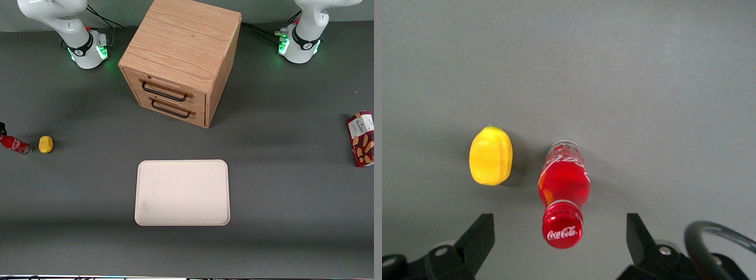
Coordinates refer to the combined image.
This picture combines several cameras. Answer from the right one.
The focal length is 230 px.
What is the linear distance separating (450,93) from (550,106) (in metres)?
0.137

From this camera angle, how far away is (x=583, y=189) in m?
0.192

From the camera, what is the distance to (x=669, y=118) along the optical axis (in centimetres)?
31.9

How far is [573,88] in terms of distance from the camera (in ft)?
1.003

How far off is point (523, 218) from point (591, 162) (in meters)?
0.133

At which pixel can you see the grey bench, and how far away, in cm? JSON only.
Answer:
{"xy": [662, 75], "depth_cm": 30.8}

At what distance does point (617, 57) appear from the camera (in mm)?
301

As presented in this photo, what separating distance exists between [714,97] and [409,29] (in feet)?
1.366

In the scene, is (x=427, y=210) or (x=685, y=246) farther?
(x=685, y=246)

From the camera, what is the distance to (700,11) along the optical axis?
294 mm

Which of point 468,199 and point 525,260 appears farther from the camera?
point 525,260

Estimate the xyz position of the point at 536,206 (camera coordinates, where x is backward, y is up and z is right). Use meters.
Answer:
(-0.335, -0.099, -0.053)

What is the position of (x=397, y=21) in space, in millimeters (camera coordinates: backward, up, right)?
(-282, 150, -220)

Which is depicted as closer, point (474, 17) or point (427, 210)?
point (474, 17)

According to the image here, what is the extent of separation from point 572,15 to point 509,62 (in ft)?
0.335

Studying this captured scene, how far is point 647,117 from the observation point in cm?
31.7

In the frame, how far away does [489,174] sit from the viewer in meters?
0.279

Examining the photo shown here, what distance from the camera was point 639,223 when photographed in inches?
4.76
